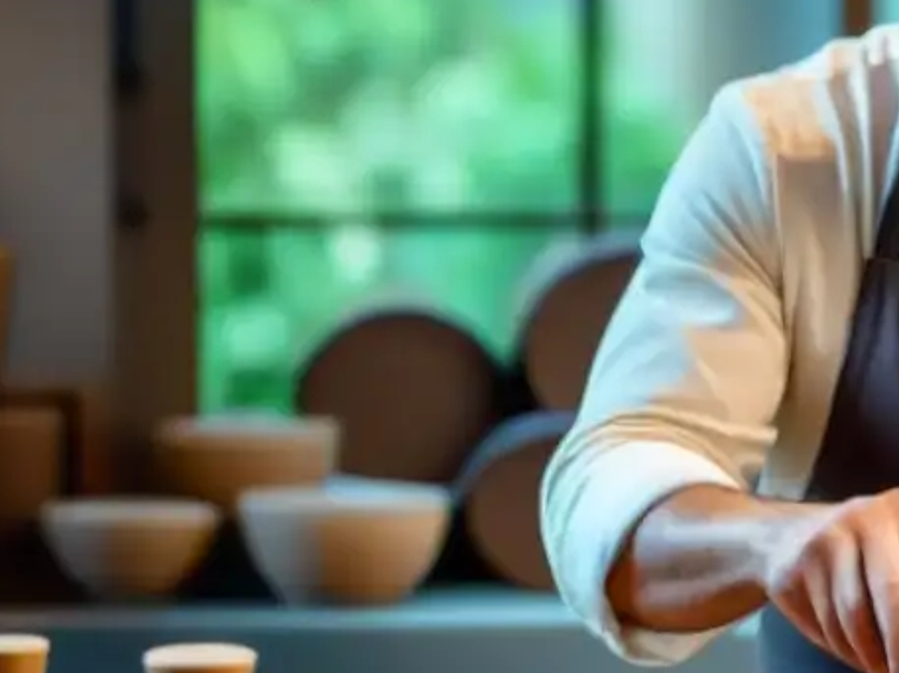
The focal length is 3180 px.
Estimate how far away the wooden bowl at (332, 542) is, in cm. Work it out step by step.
Endpoints: (236, 519), (452, 519)
Actual size ≈ 27.8 cm
Size in pixels = 452 − 236 = 216 px
Depth = focal length × actual size ÷ size in pixels = 3180 × 27.8 ÷ 216 = 409.3 cm
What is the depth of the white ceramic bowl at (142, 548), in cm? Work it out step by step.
Endpoints: (40, 524), (220, 524)
Actual size ≈ 23.3 cm
Size in pixels = 220 − 40 = 180 px
Depth = focal length × actual size ÷ size in pixels = 3180 × 23.3 ÷ 180 = 411.6 cm
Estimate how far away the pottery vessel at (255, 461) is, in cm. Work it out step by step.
Endpoints: (153, 459), (338, 459)
Actual size ≈ 24.7 cm
Size in pixels = 338 − 153 = 185 px
Depth = focal length × actual size ÷ size in pixels = 3180 × 24.7 ÷ 185 = 424.6 cm
